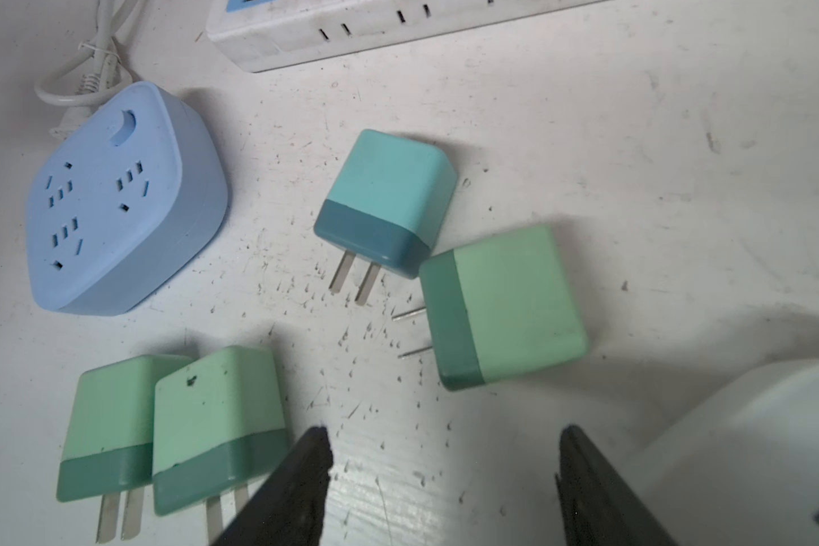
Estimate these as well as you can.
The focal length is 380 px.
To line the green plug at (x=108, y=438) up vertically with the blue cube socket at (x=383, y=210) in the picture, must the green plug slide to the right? yes
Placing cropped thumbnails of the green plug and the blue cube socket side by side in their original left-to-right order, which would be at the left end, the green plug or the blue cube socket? the green plug
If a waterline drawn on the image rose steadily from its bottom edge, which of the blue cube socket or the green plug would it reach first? the green plug
